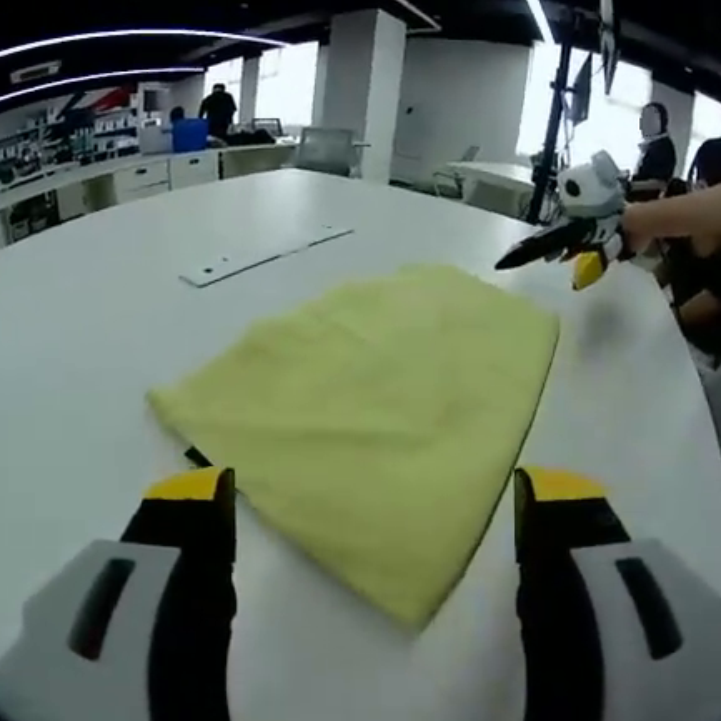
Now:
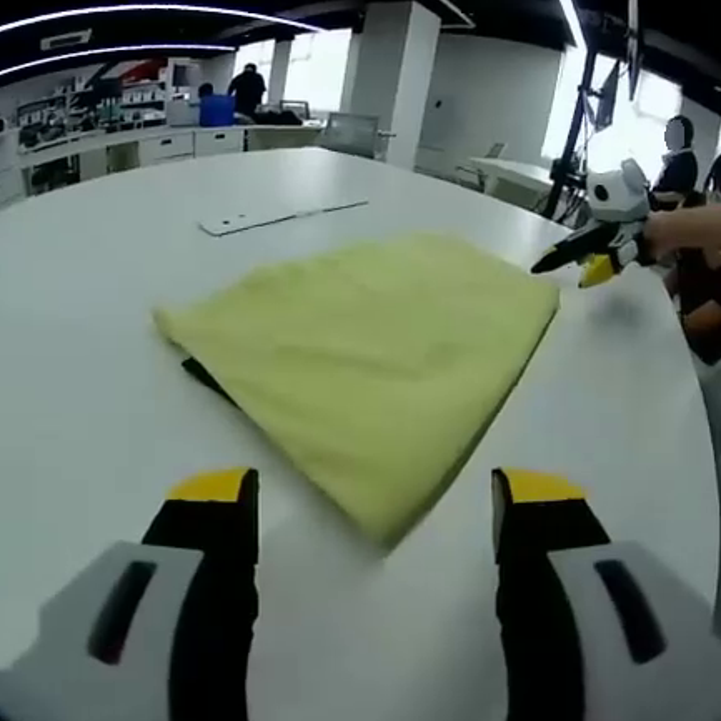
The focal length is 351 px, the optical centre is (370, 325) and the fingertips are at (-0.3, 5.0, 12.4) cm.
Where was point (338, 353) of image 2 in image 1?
[344, 426]
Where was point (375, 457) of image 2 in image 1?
[397, 544]
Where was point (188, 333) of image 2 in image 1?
[186, 420]
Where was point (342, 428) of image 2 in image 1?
[360, 517]
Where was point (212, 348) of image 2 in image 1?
[212, 437]
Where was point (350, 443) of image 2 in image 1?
[370, 533]
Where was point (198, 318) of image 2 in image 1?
[194, 400]
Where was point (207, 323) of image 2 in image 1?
[203, 406]
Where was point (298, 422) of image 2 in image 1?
[317, 519]
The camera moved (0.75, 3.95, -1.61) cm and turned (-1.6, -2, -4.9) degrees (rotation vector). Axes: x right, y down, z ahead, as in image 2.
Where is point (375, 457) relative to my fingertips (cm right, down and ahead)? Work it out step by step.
Match in image 1: (397, 544)
Lens distortion: too large to triangulate
Depth by eye ~ 17.3 cm
Right of the camera ~ 0.2 cm
Down from the camera ~ 6.8 cm
Offset = (right, down, depth) - fingertips = (0.2, 6.8, 17.3) - (-0.3, 5.0, 12.4) = (0.5, 1.8, 4.9) cm
Between the fingers? no
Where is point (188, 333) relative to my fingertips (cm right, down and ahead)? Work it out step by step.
Match in image 1: (186, 420)
Lens distortion: too large to triangulate
Depth by eye ~ 22.6 cm
Right of the camera ~ -12.9 cm
Down from the camera ~ 0.6 cm
Offset = (right, down, depth) - fingertips = (-12.9, 0.6, 22.6) - (-0.3, 5.0, 12.4) = (-12.6, -4.4, 10.2) cm
Between the fingers? no
